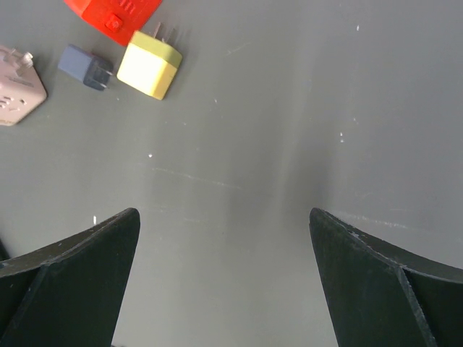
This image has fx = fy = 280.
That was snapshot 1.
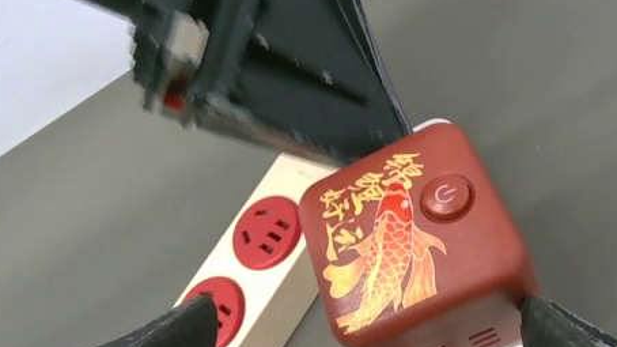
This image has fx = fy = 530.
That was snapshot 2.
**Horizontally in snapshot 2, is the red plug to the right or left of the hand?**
Right

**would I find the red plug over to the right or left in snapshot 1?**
Left

